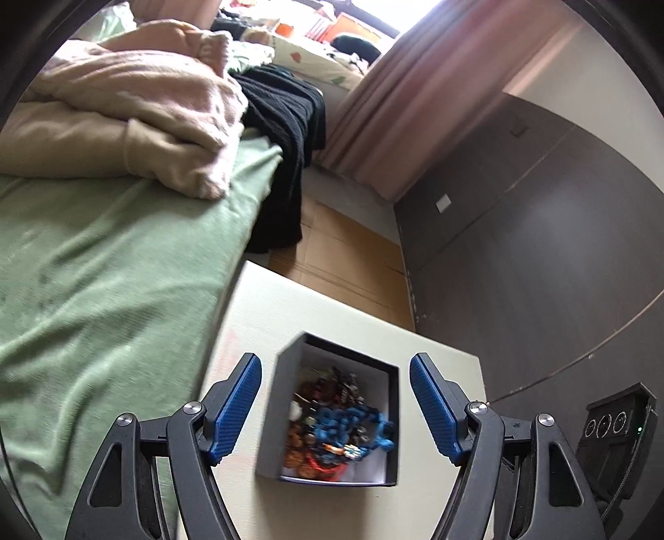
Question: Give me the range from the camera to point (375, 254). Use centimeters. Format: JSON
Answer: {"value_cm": 123.2}

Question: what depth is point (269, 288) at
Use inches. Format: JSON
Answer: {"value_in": 10.4}

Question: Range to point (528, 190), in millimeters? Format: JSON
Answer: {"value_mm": 732}

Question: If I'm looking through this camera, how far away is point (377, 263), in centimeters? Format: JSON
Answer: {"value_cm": 119.2}

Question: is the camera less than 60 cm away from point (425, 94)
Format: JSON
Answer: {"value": false}

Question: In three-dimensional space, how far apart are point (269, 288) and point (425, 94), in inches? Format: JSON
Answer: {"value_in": 55.0}

